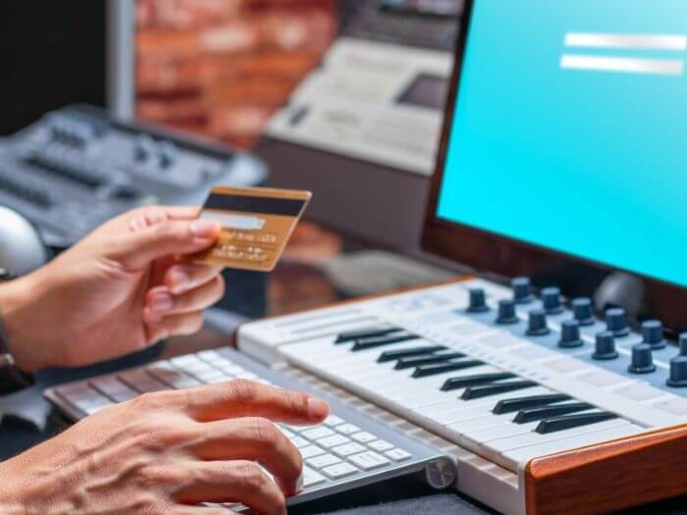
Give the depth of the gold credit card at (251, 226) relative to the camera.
around 104.1 cm
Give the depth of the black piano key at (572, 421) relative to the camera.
around 87.6 cm
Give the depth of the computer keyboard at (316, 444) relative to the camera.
around 89.6 cm
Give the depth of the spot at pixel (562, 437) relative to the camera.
around 86.0 cm
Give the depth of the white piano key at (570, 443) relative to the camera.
around 84.8 cm
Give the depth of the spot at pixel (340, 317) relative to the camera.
around 108.6 cm
